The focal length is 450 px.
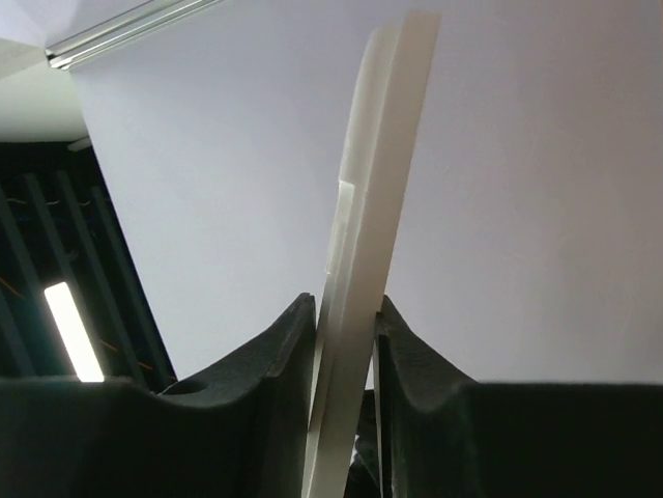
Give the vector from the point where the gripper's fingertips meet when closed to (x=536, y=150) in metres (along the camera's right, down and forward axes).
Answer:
(0.287, -0.158, 0.462)

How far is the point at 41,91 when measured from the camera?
1.383 metres

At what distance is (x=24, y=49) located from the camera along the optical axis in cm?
114.8

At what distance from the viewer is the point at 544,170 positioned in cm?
61.4

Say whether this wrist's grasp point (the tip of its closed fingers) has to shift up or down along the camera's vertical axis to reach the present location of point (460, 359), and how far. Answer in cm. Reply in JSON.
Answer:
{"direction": "down", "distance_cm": 16.4}

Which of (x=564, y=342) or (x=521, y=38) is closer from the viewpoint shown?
(x=521, y=38)

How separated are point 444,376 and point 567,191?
62.9cm

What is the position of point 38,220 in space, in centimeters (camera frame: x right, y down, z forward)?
(-122.3, -12.0, 194.8)

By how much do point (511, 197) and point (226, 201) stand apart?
1.545 ft

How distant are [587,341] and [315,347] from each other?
2.207ft

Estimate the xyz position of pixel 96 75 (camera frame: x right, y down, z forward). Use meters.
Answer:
(-0.410, -0.305, 0.806)

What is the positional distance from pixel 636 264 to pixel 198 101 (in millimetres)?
727

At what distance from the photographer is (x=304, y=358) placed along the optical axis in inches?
3.86

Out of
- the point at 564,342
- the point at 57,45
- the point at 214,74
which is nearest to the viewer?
the point at 564,342

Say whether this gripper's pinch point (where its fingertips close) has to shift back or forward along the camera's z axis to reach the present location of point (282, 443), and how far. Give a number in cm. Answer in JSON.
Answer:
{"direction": "back", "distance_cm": 7.4}

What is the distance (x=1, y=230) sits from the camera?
1.807 m

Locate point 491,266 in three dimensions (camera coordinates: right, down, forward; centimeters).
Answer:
(24.8, 2.6, 67.2)

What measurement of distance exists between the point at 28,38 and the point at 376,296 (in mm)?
900

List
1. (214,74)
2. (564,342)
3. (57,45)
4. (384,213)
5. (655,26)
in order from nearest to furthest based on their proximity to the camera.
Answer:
(384,213)
(655,26)
(564,342)
(214,74)
(57,45)

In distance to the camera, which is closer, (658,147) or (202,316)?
(658,147)

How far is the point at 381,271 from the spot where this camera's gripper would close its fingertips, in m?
0.033

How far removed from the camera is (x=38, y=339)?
1845mm

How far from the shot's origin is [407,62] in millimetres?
111

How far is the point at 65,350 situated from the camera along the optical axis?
1933mm

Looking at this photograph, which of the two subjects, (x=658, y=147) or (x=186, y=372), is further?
(x=186, y=372)

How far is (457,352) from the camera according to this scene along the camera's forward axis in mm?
724

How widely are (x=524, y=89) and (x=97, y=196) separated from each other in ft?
7.035
